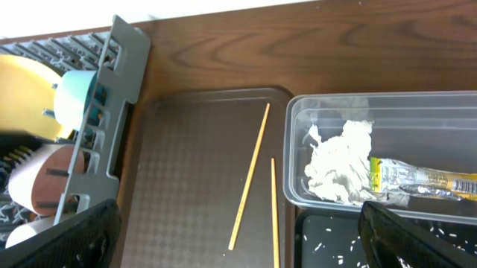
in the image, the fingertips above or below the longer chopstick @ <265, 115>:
below
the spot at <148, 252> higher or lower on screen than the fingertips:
lower
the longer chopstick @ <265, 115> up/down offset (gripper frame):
down by 7.2 cm
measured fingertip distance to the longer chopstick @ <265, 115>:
32.4 cm
